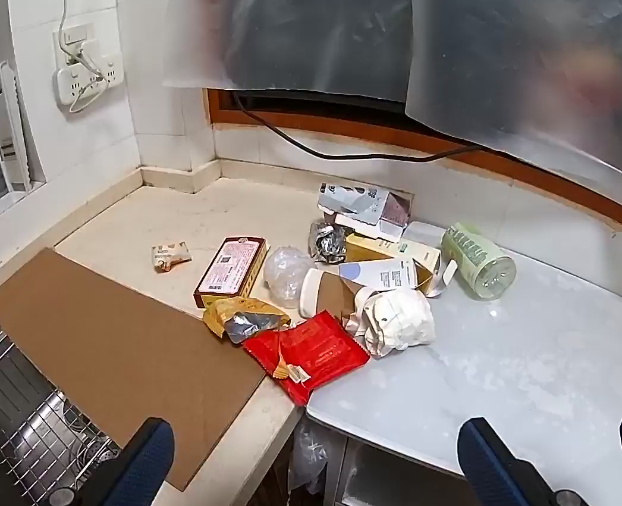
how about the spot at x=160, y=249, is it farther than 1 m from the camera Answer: No.
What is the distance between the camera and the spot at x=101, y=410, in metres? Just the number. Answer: 0.262
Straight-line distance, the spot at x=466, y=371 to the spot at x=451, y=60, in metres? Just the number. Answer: 0.352
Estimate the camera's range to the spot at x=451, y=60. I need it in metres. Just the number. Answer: 0.375
